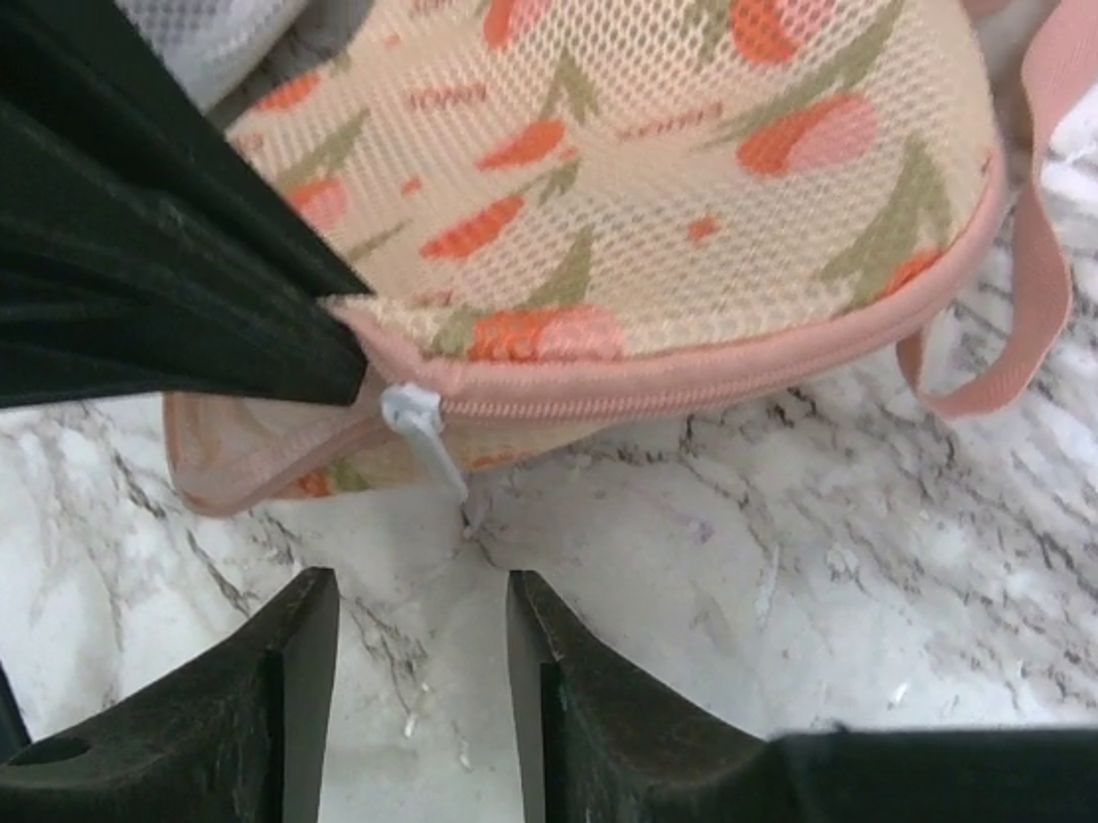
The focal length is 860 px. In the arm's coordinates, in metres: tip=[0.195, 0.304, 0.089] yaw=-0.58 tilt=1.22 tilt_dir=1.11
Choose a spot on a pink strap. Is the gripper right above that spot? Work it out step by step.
Pink strap: pixel (1087, 40)
Going straight down, the gripper lands at: (518, 640)
Gap right in the picture ≈ 0.153 m
Gap up in the picture ≈ 0.142 m
Picture right, in the arm's axes = (cos(yaw), sin(yaw)) = (cos(-0.58), sin(-0.58)) = (0.836, -0.548)
Picture up, in the arm's axes = (-sin(yaw), cos(yaw)) = (0.548, 0.836)
Move = gap right × picture right + gap up × picture up = 0.153 × (0.836, -0.548) + 0.142 × (0.548, 0.836) = (0.206, 0.035) m
New position = tip + move = (0.195, 0.304) + (0.206, 0.035) = (0.401, 0.339) m
Distance to move = √(0.206² + 0.035²) = 0.209 m
Lined up (within 0.02 m)? 0.209 ≥ 0.02, so no
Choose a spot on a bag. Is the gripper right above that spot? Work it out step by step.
Bag: pixel (656, 198)
Going straight down, the gripper lands at: (518, 640)
Gap right in the picture ≈ 0.046 m
Gap up in the picture ≈ 0.059 m
Picture right, in the arm's axes = (cos(yaw), sin(yaw)) = (cos(-0.58), sin(-0.58)) = (0.836, -0.548)
Picture up, in the arm's axes = (-sin(yaw), cos(yaw)) = (0.548, 0.836)
Move = gap right × picture right + gap up × picture up = 0.046 × (0.836, -0.548) + 0.059 × (0.548, 0.836) = (0.071, 0.024) m
New position = tip + move = (0.195, 0.304) + (0.071, 0.024) = (0.266, 0.328) m
Distance to move = √(0.071² + 0.024²) = 0.075 m
Lined up (within 0.02 m)? 0.075 ≥ 0.02, so no
